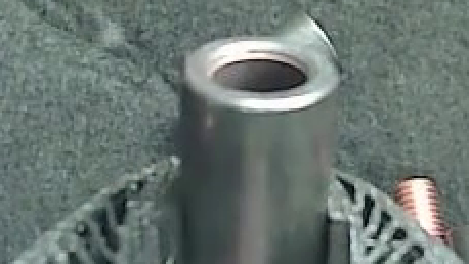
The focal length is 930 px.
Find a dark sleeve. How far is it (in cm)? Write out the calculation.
Location: (263, 156)
Opposite edges: (176, 178), (328, 185)
Size in the image = sqrt((328 - 176)^2 + (185 - 178)^2) = 152 px
Physical size ≈ 1.9 cm
Distance from the camera = focal length * physical size / size in the image = 930 * 1.9 / 152 = 11.6 cm
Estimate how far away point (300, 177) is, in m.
0.111
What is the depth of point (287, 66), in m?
0.119
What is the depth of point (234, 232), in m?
0.113
